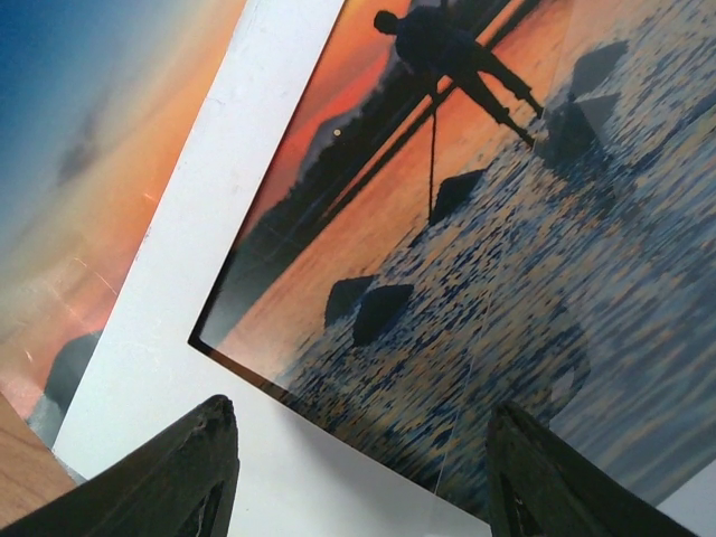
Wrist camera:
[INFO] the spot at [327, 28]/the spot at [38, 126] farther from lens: The spot at [38, 126].
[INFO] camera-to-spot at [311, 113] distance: 0.114 m.
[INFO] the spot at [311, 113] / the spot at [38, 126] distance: 0.088 m.
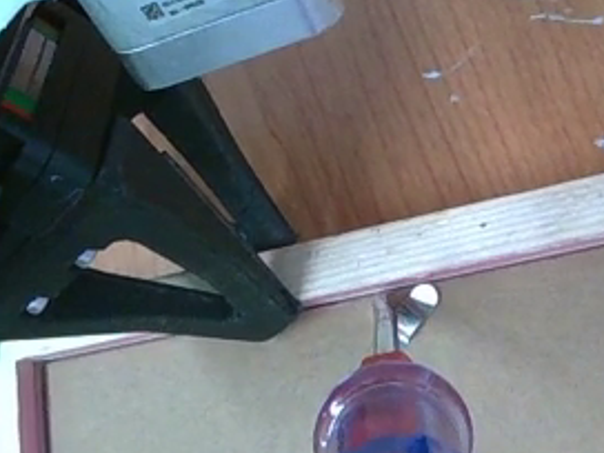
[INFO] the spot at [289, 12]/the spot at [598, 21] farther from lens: The spot at [598, 21].
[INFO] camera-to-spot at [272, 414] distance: 0.241 m.
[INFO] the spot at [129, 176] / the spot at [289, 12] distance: 0.050 m.
